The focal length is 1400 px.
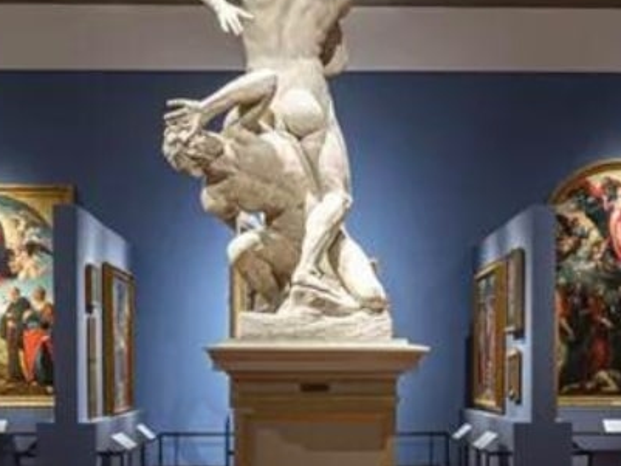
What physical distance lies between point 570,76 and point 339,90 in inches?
136

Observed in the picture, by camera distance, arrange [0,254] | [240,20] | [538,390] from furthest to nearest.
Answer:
[0,254]
[538,390]
[240,20]

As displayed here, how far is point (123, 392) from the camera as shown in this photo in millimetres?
19035

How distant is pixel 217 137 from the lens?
363 inches

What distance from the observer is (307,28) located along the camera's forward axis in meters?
9.71

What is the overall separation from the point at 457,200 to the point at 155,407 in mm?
5401

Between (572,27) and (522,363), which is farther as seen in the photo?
(572,27)

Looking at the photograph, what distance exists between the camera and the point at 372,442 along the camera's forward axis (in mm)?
9043

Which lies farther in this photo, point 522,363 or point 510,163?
point 510,163

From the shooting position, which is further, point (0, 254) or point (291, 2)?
point (0, 254)

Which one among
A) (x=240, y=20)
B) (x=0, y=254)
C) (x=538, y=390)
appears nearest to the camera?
(x=240, y=20)

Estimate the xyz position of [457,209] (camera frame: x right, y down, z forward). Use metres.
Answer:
(2.19, -0.35, 20.86)

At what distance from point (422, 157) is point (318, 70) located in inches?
439

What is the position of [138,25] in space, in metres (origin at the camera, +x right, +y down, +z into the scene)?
(-2.57, -3.10, 20.72)

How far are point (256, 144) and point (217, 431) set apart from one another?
11.7 meters

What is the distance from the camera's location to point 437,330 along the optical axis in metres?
20.8

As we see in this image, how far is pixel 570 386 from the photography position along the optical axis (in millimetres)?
20540

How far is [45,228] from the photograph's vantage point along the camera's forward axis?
2055cm

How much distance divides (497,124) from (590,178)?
1586mm

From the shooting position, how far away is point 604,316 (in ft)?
67.6

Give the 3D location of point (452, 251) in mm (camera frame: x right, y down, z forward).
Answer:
(2114, 273, 20812)

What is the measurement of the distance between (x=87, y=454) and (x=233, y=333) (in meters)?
4.62

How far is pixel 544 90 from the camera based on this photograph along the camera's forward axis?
20.9 metres
